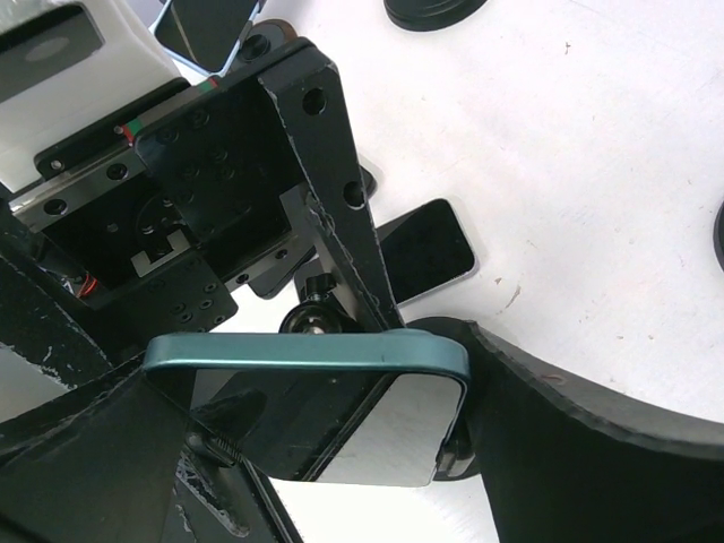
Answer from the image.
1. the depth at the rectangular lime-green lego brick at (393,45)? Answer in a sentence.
I can't find the rectangular lime-green lego brick in this picture.
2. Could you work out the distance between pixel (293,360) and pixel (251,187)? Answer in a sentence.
That's roughly 3.1 in.
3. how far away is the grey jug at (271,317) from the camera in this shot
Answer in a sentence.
I can't find the grey jug in this picture.
